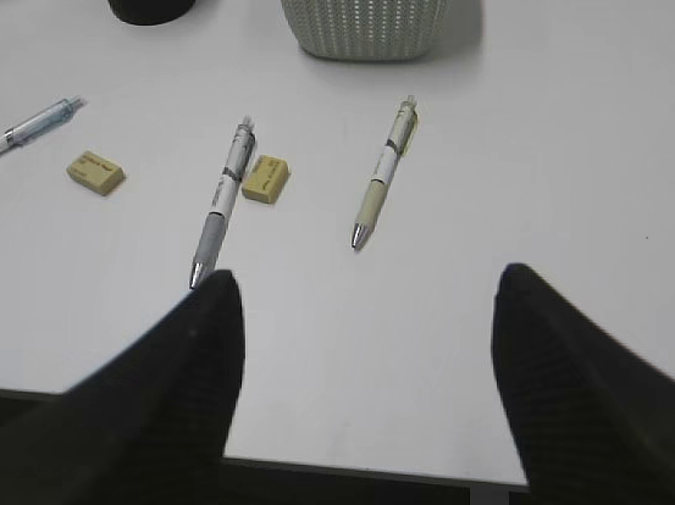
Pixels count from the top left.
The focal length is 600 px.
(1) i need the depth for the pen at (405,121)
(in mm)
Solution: 448 mm
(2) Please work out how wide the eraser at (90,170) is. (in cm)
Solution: 2.3 cm
